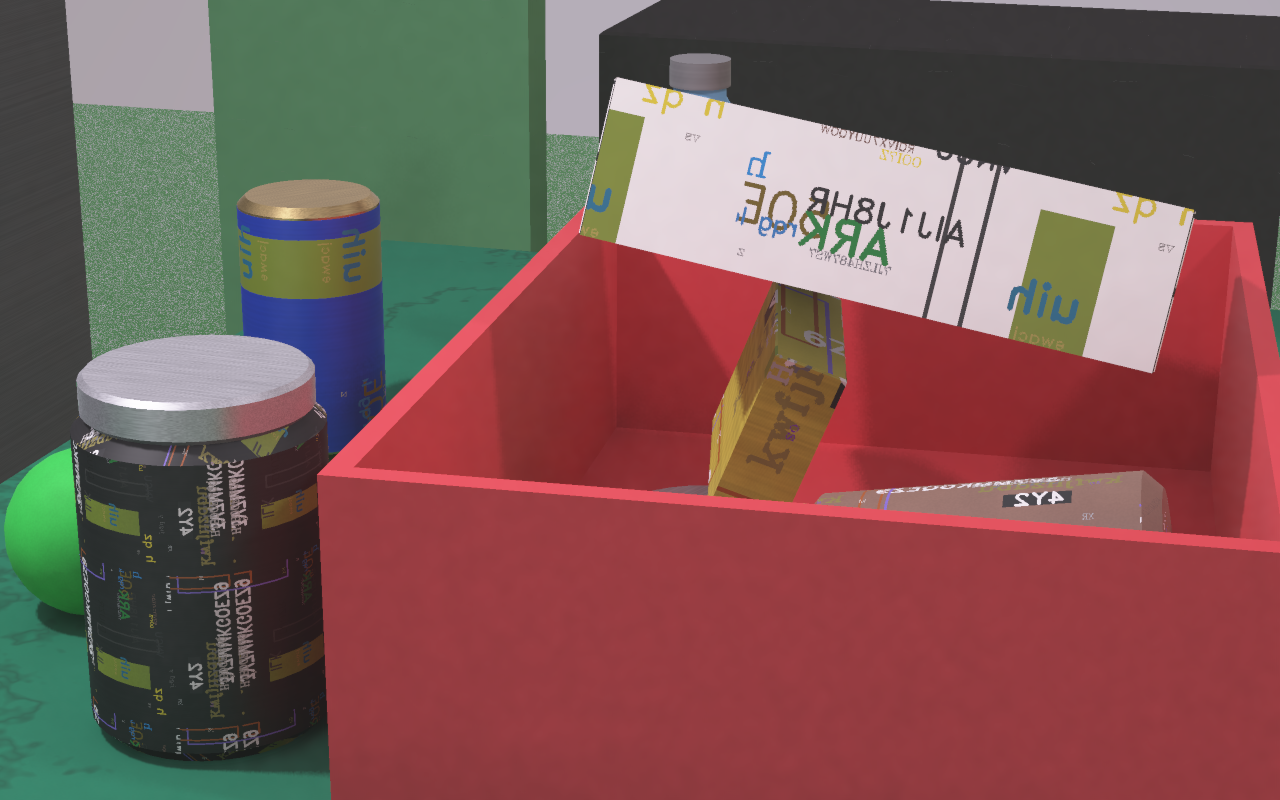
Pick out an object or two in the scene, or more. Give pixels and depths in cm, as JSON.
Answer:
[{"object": "box", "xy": [779, 397], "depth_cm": 84.4}]

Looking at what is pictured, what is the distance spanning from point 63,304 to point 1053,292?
0.893 meters

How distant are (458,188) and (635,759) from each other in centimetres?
228.3

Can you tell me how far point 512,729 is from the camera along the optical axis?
2.331 ft

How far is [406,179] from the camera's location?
9.705 feet

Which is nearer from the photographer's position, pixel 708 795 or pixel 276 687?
pixel 708 795

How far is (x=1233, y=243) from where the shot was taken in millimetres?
991

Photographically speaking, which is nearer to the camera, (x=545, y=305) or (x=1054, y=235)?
(x=1054, y=235)

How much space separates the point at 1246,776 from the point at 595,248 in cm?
44.7

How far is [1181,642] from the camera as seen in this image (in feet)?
2.149

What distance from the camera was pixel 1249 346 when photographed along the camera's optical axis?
84.7cm

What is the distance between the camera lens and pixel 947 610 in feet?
2.189

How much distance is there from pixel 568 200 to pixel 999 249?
13.854 ft

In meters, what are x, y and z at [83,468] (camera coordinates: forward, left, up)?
(0.749, 0.186, -0.023)

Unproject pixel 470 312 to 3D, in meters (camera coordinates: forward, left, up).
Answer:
(1.293, 0.098, 0.050)

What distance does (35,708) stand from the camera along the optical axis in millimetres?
809

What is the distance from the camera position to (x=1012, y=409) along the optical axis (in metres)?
1.051

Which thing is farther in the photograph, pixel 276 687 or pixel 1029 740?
pixel 276 687
